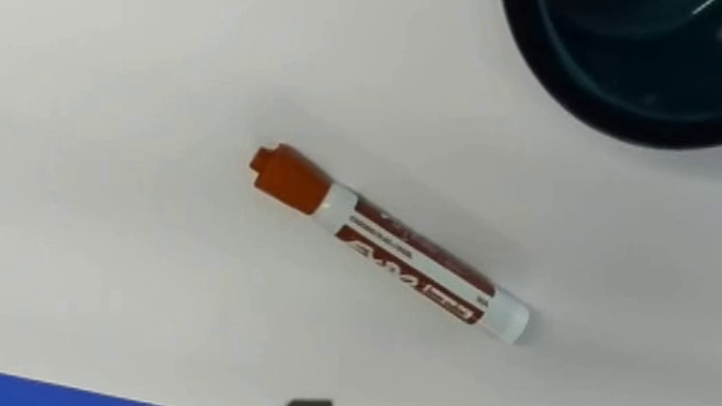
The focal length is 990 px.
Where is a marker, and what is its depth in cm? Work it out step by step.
Position in the image: (435, 273)
Opposite edges: (255, 154), (523, 331)
Apparent size = sqrt((523 - 255)^2 + (331 - 154)^2) = 321 px
Actual size ≈ 12.1 cm
Depth = focal length * actual size / apparent size = 990 * 12.1 / 321 = 37.3 cm
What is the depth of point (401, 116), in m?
0.352
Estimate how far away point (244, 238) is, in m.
0.375
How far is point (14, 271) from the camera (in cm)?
38.2
